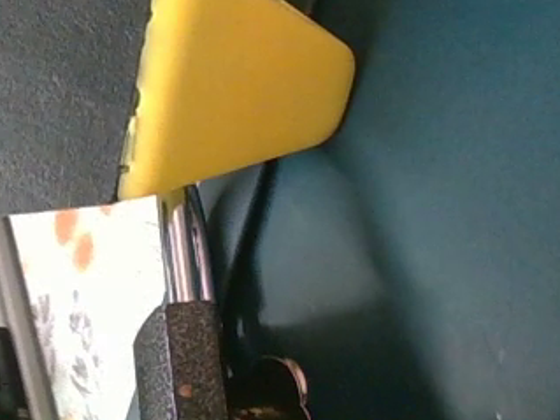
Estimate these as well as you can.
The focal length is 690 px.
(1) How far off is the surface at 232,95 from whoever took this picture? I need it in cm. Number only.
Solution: 9.5
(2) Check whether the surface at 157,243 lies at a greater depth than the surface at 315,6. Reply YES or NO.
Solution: YES
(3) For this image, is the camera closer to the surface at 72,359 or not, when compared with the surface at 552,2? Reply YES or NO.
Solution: NO
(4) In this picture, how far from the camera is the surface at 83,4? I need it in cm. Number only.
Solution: 8.5
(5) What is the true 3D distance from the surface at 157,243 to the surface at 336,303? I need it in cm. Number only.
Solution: 27.6
